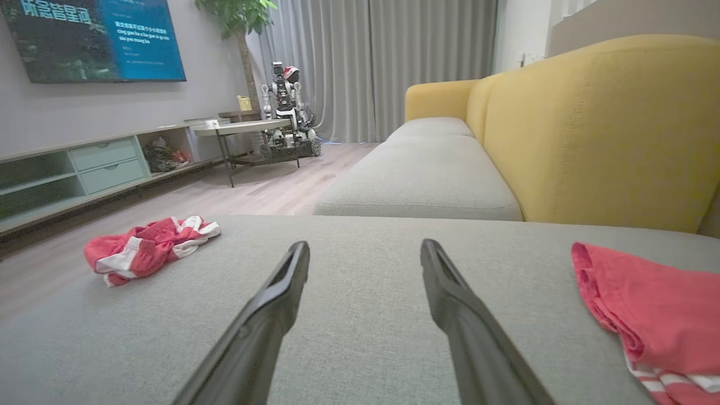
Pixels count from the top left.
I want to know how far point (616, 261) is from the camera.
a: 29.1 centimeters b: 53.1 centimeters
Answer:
a
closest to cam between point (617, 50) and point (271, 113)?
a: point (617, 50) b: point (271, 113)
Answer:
a
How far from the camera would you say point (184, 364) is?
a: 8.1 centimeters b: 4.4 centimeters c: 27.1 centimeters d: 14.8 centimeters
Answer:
c
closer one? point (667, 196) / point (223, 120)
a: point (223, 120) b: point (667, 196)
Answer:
b
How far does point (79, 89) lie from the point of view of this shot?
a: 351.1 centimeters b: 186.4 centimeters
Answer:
b
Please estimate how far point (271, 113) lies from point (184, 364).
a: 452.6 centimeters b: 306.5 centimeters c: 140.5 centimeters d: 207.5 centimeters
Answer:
b
